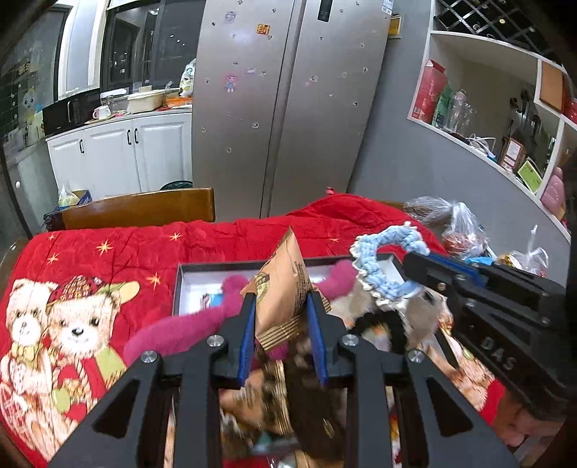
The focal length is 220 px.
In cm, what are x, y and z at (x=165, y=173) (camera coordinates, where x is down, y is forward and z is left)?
(-48.4, 137.1, 83.6)

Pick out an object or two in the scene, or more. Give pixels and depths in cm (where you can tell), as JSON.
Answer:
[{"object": "tan snack packet", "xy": [280, 288], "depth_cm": 10.8}, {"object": "red bear-print quilt", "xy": [108, 259], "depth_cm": 26.3}, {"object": "pink plush toy", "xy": [188, 328], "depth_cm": 15.2}, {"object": "ring", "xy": [386, 266]}, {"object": "dark-rimmed box", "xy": [216, 267], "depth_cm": 25.4}]

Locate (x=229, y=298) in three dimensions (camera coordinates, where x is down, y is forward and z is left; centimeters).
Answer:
(5.3, 19.7, 5.0)

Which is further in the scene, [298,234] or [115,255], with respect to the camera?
[298,234]

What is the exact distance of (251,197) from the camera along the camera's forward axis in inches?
48.15

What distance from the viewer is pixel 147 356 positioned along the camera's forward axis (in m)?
0.062

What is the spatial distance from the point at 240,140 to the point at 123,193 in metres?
1.104

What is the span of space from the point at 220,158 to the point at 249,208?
35.6cm

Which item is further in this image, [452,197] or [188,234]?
[452,197]

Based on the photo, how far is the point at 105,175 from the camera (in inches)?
47.57

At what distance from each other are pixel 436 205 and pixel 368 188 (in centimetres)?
69.8

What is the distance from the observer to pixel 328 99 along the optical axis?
90.8cm

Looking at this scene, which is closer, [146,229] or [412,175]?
[146,229]

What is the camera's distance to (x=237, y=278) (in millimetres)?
254

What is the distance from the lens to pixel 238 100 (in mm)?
844

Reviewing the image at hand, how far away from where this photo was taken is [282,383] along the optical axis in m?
0.143

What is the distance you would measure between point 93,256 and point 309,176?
3.643 feet

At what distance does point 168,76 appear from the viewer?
4.018ft
